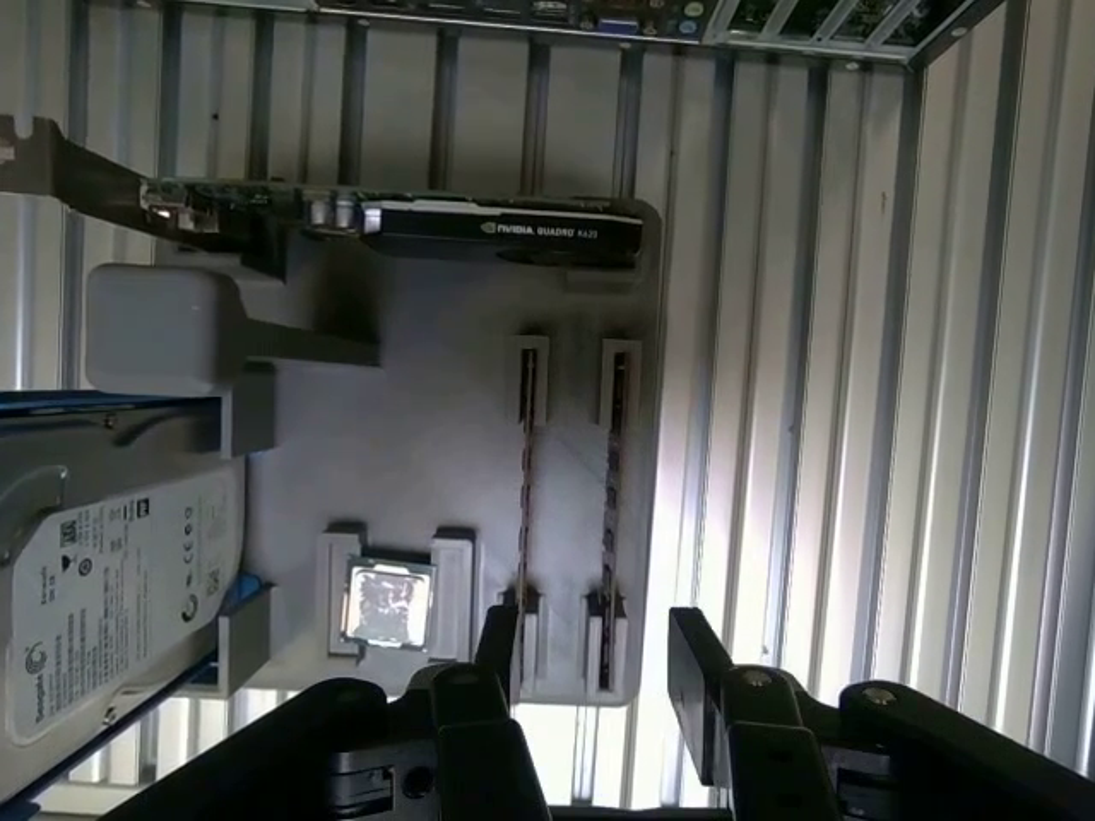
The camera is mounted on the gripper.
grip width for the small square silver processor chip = 3.6 cm
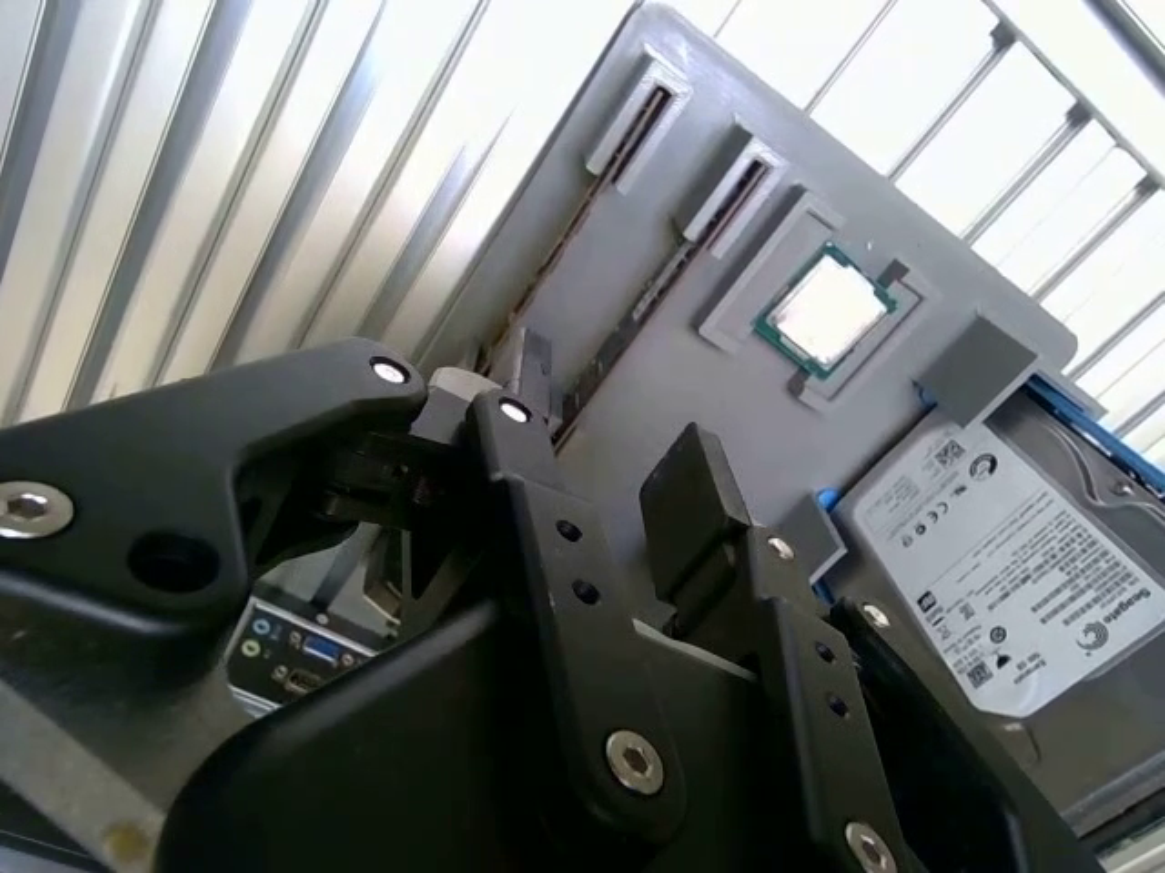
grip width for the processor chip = 3.6 cm
